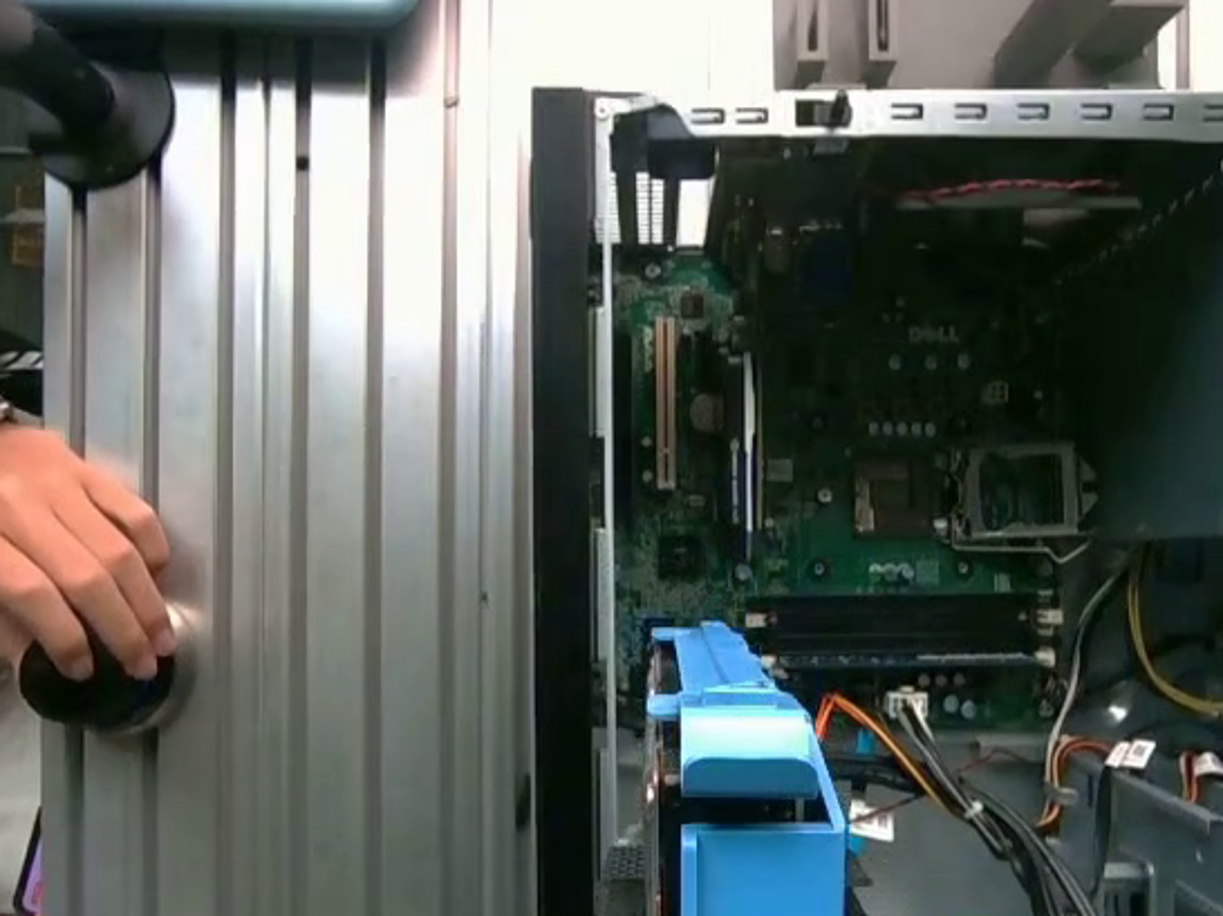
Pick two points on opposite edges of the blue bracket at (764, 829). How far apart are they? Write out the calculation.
True span ≈ 2.1 cm
Opposite edges: (681, 838), (843, 822)
Span in pixels = √((843 − 681)² + (838 − 822)²) = 163 px
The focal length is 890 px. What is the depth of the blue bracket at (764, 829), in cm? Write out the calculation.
Distance = focal length × true span ÷ span in pixels = 890 × 2.1 ÷ 163 = 11.5 cm
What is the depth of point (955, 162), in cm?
31.6
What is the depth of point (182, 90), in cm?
47.4
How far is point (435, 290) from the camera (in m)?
0.475
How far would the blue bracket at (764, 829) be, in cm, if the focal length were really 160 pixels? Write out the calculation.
Distance = focal length × true span ÷ span in pixels = 160 × 2.1 ÷ 163 = 2.1 cm
